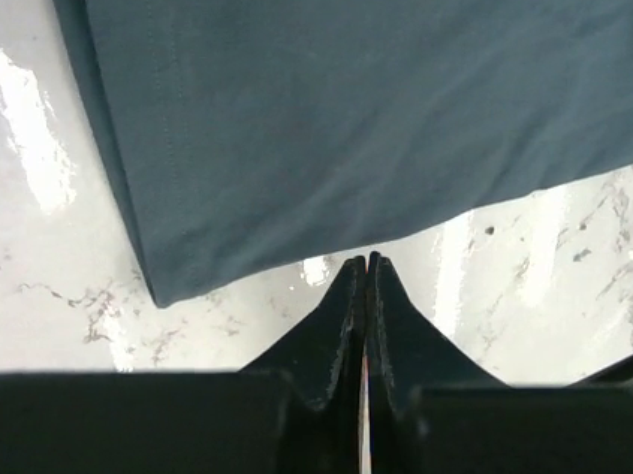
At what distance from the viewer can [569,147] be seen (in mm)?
271

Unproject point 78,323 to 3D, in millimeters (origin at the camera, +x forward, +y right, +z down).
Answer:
(224, -86, 31)

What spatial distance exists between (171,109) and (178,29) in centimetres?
2.6

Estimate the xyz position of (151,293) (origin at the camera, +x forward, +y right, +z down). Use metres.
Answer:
(0.221, -0.059, 0.020)

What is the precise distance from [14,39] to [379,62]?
113mm

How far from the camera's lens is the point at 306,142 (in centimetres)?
21.3

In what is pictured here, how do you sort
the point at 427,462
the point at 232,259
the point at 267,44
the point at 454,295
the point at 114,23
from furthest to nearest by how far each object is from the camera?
the point at 454,295
the point at 232,259
the point at 267,44
the point at 114,23
the point at 427,462

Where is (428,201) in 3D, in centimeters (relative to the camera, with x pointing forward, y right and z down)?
(24.9, 4.8, -1.6)

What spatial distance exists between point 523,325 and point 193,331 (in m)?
0.21

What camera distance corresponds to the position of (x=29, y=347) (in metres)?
0.22

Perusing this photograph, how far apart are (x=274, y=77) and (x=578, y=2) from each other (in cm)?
13.1

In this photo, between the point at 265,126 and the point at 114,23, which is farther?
the point at 265,126

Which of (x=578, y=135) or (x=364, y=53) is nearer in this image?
(x=364, y=53)

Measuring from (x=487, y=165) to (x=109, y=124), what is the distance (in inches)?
6.11

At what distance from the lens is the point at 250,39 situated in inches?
7.22

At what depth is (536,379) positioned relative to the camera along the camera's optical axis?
1.325 ft

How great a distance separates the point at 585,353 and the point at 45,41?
392 mm

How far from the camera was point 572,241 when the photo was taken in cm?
32.5

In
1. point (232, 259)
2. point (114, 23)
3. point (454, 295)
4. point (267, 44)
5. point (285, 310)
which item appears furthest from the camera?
point (454, 295)

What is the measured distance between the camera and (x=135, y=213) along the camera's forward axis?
0.664ft

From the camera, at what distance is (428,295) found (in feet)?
0.98

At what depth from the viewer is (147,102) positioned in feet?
0.60

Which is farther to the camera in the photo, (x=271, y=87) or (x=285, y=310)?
(x=285, y=310)
